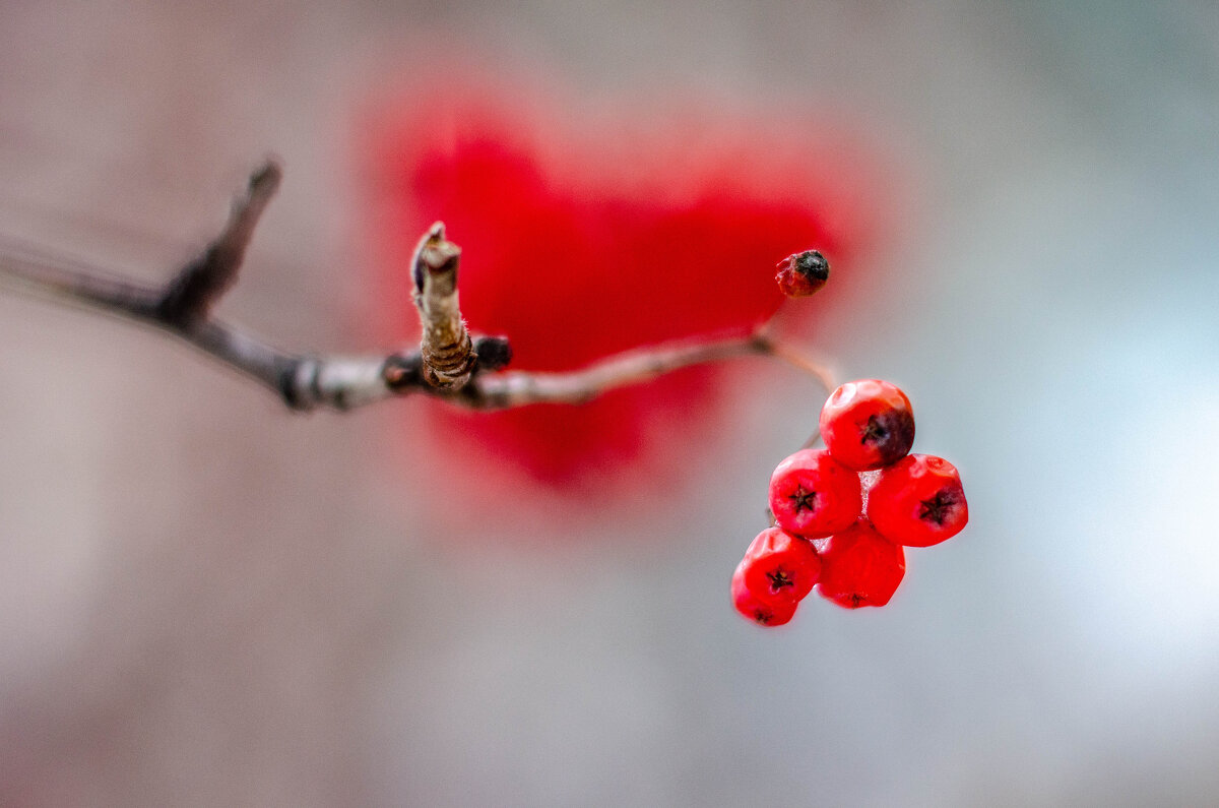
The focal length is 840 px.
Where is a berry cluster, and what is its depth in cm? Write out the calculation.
Pixel: (849, 510)
Edges: (760, 623), (913, 415)
Size in pixels = sqrt((913 - 760)^2 + (623 - 415)^2) = 258 px
True size ≈ 2.2 cm
Distance = focal length * true size / size in pixels = 840 * 2.2 / 258 = 7.2 cm
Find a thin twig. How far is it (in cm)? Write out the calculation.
Pixel: (441, 313)
Edges: (432, 226), (451, 389)
Size in pixels = sqrt((451 - 432)^2 + (389 - 226)^2) = 164 px
True size ≈ 1.2 cm
Distance = focal length * true size / size in pixels = 840 * 1.2 / 164 = 6.1 cm
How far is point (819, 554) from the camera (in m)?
0.08
